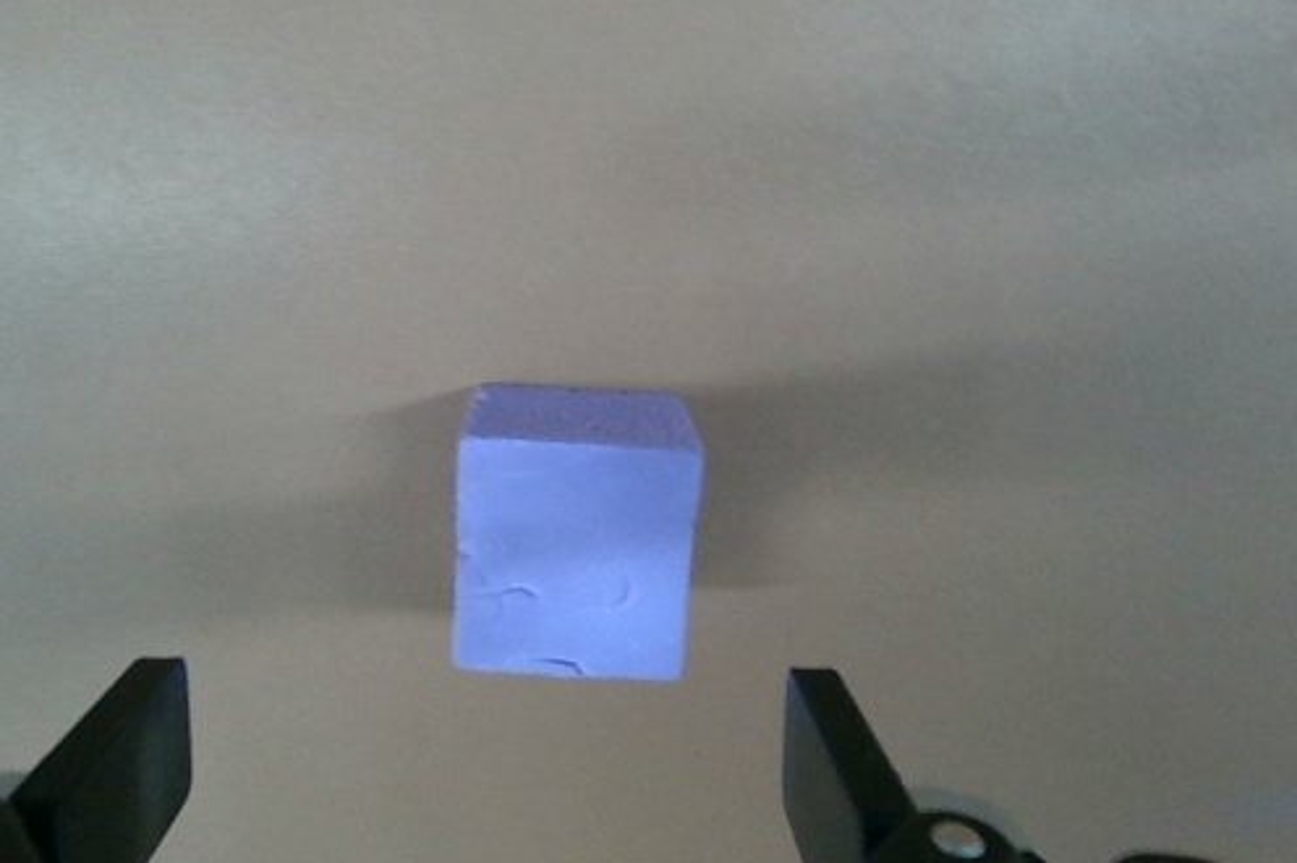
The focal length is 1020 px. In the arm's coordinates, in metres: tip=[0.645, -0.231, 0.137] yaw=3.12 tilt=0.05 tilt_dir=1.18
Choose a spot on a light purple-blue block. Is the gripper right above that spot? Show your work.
Light purple-blue block: pixel (576, 479)
Going straight down, the gripper lands at: (516, 544)
Error right in the picture: about 0.015 m
Error up in the picture: about 0.016 m
Picture right, in the arm's axes = (cos(yaw), sin(yaw)) = (cos(3.12), sin(3.12)) = (-1.000, 0.022)
Picture up, in the arm's axes = (-sin(yaw), cos(yaw)) = (-0.022, -1.000)
Move = error right * picture right + error up * picture up = 0.015 * (-1.000, 0.022) + 0.016 * (-0.022, -1.000) = (-0.015, -0.016) m
Target = tip + move = (0.645, -0.231) + (-0.015, -0.016) = (0.630, -0.247) m
Length of the move = sqrt((-0.015)^2 + (-0.016)^2) = 0.022 m
Lined up (within 0.02 m)? 0.022 >= 0.02, so no
